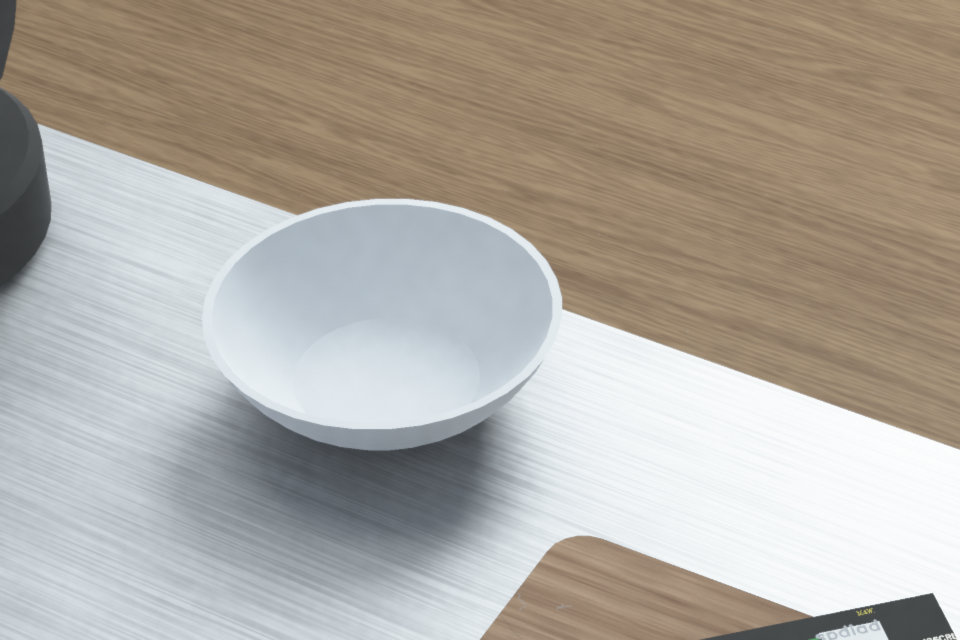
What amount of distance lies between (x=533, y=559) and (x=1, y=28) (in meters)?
0.26

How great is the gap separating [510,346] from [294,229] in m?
0.08

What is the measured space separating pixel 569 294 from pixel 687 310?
0.09 m

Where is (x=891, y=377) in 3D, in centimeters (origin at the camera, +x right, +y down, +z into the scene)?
(28.3, 4.0, 198.2)

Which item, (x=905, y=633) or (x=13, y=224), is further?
(x=13, y=224)

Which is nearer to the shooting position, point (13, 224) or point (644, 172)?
point (13, 224)

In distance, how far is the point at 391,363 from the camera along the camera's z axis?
931 mm

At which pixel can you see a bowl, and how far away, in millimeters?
(382, 321), 947 millimeters

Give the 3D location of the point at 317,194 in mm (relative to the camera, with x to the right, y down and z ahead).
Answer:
(-122, -94, 2157)

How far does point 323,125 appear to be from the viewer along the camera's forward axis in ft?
7.30

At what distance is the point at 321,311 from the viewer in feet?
3.10

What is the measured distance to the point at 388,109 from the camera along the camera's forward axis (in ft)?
7.34

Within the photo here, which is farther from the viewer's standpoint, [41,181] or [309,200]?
[309,200]

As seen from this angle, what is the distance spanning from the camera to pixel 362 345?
938mm

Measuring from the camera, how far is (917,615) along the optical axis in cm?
79.0

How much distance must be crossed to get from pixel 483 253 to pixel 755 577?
0.499 feet

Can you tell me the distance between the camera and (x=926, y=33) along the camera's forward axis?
90.54 inches

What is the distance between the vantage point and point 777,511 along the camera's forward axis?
880 millimetres
